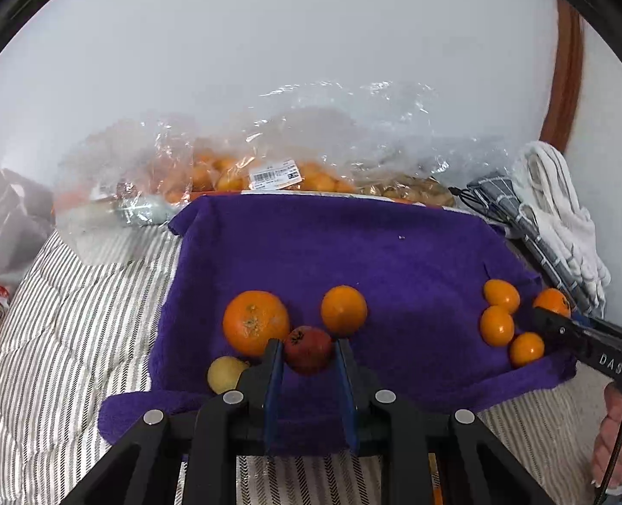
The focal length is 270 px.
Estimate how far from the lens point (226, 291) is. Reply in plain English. I'd estimate 190 mm.
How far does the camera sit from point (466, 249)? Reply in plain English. 272 mm.
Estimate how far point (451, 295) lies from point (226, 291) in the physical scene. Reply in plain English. Just about 197 mm.
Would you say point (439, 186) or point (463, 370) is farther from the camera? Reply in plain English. It would be point (439, 186).
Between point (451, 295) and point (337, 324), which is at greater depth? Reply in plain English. point (451, 295)
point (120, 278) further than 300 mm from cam no
